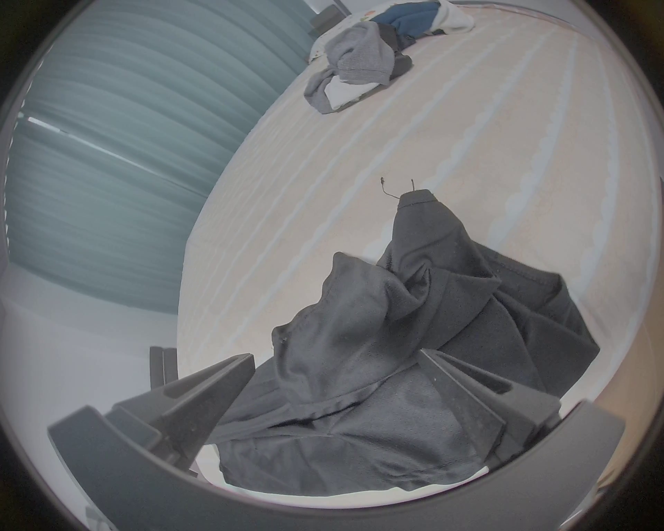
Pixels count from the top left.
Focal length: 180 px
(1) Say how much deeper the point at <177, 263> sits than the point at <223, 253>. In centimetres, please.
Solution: 105.2 cm
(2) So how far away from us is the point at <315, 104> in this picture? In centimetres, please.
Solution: 33.2 cm
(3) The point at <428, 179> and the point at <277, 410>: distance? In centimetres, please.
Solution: 32.2 cm
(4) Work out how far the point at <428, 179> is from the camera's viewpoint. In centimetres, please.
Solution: 15.7 cm
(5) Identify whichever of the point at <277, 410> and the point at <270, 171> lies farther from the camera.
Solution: the point at <270, 171>
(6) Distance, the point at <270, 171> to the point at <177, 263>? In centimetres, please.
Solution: 181.2 cm
